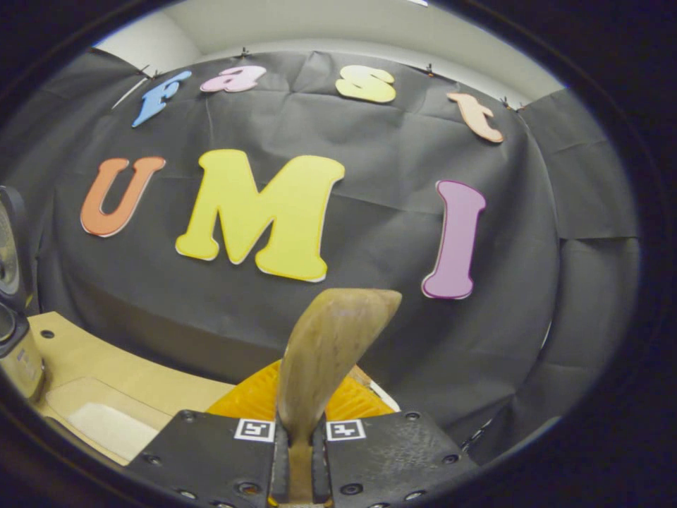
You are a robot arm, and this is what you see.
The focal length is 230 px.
Give me the depth of point [236, 173].
485 mm

distance point [467, 339] and point [180, 373]
769 mm

Please report the distance between the lens and point [467, 339].
501 mm

Please report the distance between the lens and point [180, 373].
428 mm

